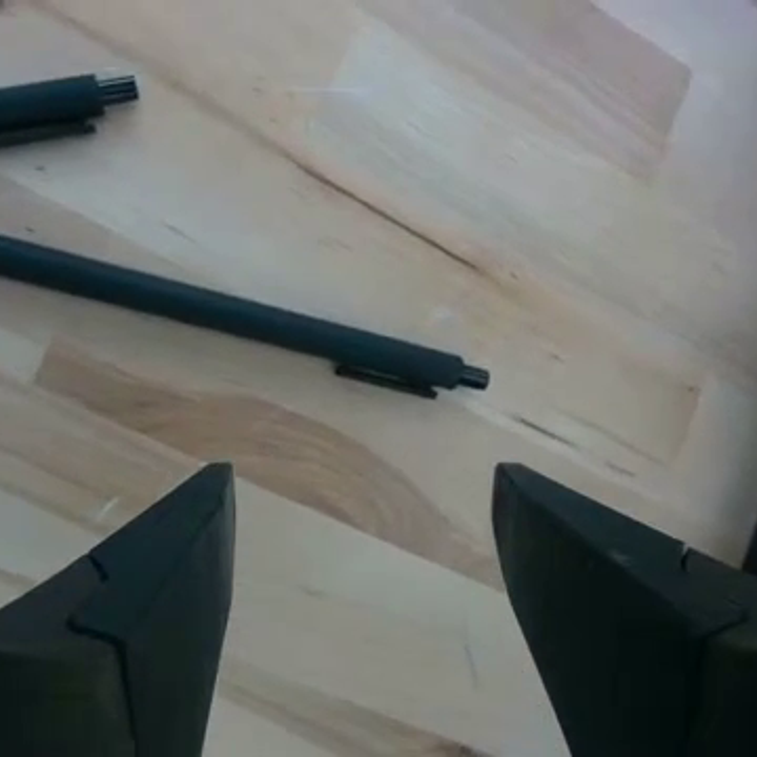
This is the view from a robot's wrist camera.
**Estimate the straight-line distance from the gripper tips to the black pen at (383, 360). (Unit: m) Format: JSON**
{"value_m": 0.083}

